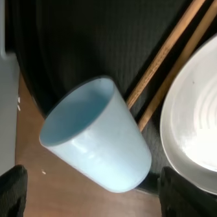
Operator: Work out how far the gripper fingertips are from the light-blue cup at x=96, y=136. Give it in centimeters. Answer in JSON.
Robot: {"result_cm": 4.9}
